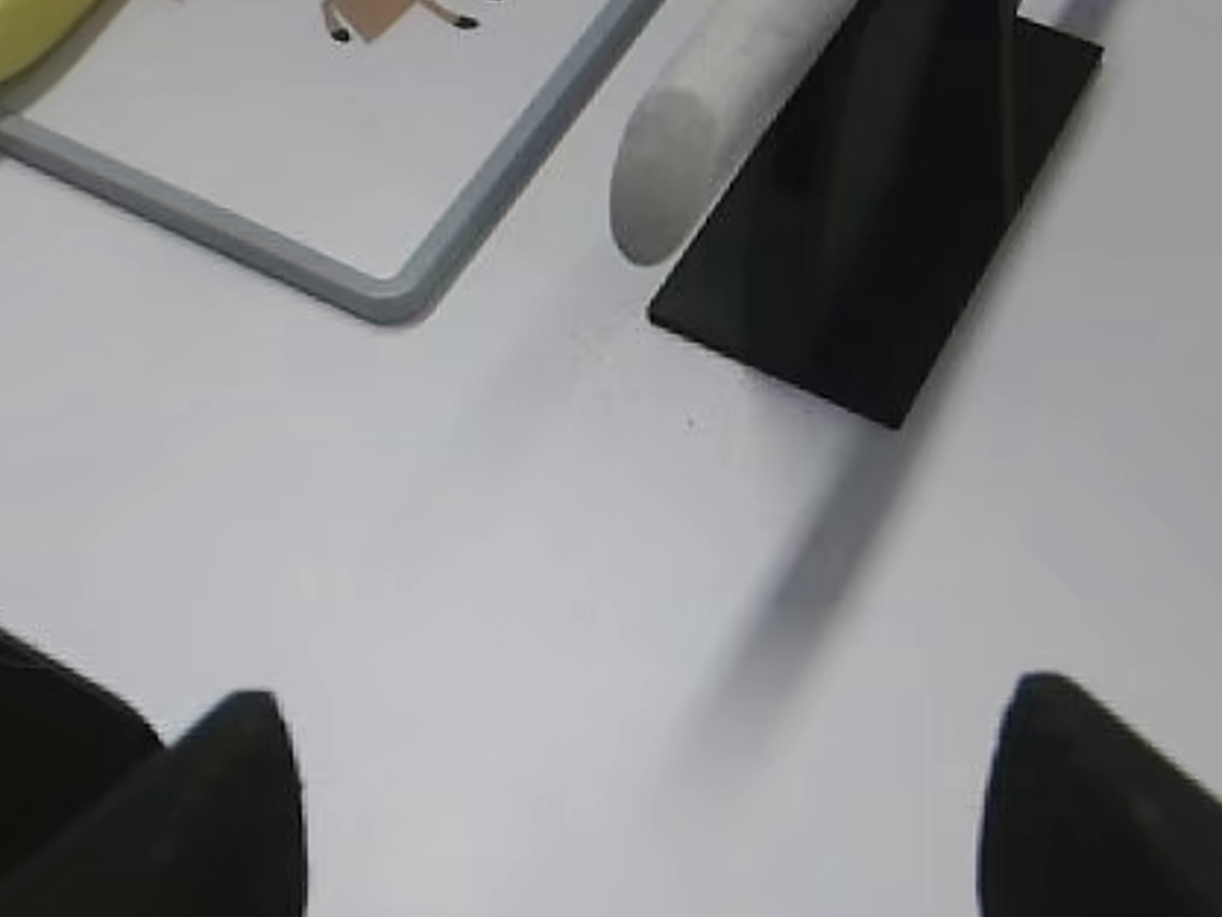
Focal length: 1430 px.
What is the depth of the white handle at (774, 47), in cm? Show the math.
Physical span ≈ 2.1 cm
Opposite edges: (716, 6), (807, 70)
Span in pixels = √((807 − 716)² + (70 − 6)²) = 111 px
Depth = focal length × physical span / span in pixels = 1430 × 2.1 / 111 = 27.1 cm
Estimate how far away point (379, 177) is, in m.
0.418
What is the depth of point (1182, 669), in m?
0.351
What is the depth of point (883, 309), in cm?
39.6
